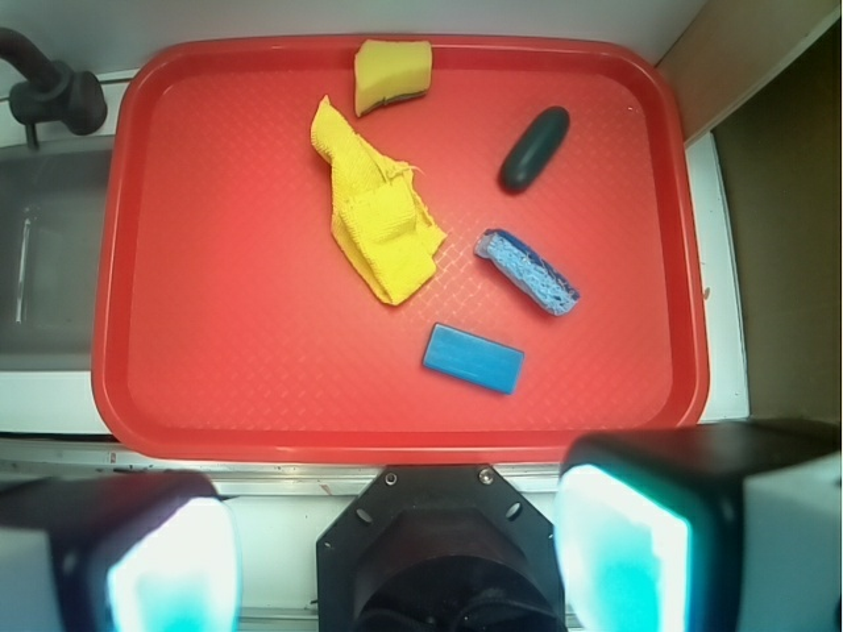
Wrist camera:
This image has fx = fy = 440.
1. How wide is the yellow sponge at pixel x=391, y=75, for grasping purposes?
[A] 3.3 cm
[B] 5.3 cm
B
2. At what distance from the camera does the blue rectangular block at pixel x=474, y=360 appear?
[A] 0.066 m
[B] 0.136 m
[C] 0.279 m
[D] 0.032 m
C
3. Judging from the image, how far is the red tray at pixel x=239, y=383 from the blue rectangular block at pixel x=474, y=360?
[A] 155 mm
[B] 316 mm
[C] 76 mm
A
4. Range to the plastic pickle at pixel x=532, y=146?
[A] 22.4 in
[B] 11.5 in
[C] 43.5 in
B
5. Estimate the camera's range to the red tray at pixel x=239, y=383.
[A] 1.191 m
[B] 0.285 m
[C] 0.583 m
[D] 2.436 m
B
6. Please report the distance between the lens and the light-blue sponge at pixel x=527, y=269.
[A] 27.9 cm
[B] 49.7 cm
A
